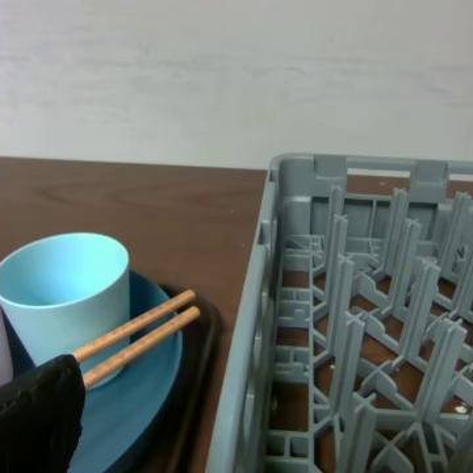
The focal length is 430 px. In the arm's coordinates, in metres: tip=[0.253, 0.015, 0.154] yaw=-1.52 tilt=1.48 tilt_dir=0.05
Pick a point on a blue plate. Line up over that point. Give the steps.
Blue plate: at (124, 402)
Going straight down, the gripper lands: below the picture
Offset right in the picture ≈ -0.099 m
Offset up in the picture ≈ 0.117 m
Picture right, in the arm's axes = (cos(yaw), sin(yaw)) = (cos(-1.52), sin(-1.52)) = (0.051, -0.999)
Picture up, in the arm's axes = (-sin(yaw), cos(yaw)) = (0.999, 0.051)
Move = offset right × picture right + offset up × picture up = -0.099 × (0.051, -0.999) + 0.117 × (0.999, 0.051) = (0.112, 0.105) m
Target = tip + move = (0.253, 0.015) + (0.112, 0.105) = (0.365, 0.120) m
Distance to move = √(0.112² + 0.105²) = 0.154 m
Already lined up (within 0.02 m)? 0.154 ≥ 0.02, so no
